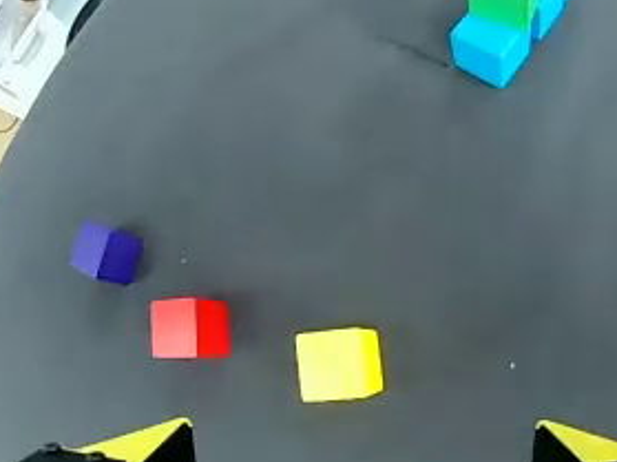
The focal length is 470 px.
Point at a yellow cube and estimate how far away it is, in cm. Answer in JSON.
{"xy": [341, 359], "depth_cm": 19.3}
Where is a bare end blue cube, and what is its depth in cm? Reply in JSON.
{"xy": [487, 49], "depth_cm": 20.3}
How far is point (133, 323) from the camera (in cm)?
26.3
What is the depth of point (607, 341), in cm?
19.1
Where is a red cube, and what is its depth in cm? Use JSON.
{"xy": [189, 326], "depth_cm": 21.8}
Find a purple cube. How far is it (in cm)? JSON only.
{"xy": [105, 253], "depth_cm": 24.5}
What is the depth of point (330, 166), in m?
0.244
